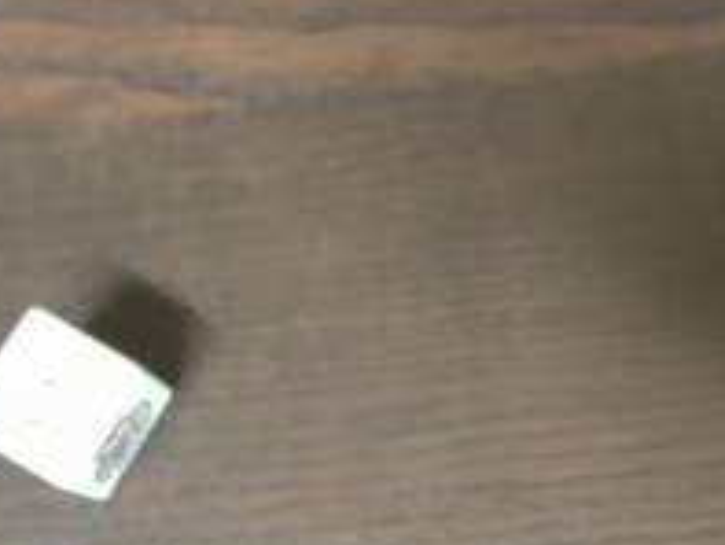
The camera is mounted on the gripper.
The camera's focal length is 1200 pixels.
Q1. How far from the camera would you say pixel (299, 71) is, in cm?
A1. 31.8 centimeters, roughly.

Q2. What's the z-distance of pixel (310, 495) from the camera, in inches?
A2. Somewhere near 11.3 inches.

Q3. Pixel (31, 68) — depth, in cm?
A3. Roughly 32.6 centimeters from the viewpoint.

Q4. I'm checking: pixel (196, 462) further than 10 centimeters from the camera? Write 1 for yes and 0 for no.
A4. 1

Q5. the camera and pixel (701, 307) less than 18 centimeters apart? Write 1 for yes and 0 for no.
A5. 0

